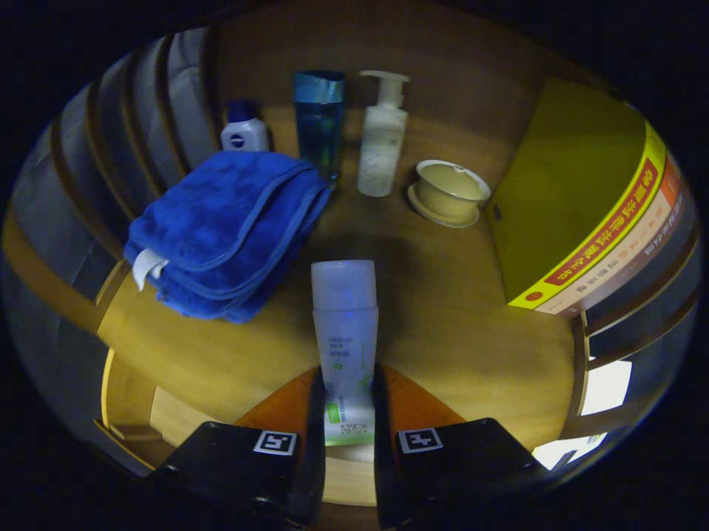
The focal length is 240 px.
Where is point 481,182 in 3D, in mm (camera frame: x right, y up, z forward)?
(156, 118, 251)

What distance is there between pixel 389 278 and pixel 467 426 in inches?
6.96

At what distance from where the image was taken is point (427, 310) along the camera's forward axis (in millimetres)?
209

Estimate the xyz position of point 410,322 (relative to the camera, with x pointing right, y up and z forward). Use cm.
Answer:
(4.9, -5.7, 20.1)

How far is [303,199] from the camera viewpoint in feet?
0.60

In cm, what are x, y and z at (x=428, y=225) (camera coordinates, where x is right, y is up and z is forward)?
(8.9, 5.6, 27.9)

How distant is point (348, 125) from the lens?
26.3cm

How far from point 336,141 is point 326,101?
0.213 feet

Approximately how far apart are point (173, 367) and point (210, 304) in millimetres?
91

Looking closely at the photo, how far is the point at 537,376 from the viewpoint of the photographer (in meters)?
0.17

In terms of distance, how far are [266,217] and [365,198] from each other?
0.519ft

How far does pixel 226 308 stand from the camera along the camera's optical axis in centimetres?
15.2

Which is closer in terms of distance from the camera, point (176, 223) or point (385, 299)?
point (176, 223)

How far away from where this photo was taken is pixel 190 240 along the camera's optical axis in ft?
0.49

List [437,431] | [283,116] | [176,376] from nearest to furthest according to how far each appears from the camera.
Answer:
[437,431]
[176,376]
[283,116]

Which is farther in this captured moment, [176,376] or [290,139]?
[290,139]

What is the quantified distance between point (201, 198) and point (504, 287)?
31.7cm

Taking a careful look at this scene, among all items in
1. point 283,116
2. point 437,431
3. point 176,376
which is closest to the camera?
point 437,431

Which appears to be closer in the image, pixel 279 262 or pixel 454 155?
pixel 279 262

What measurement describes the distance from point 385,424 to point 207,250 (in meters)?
0.16

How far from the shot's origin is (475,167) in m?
0.26

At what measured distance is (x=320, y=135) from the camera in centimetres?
23.4

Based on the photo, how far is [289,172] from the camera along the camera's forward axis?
0.18 m
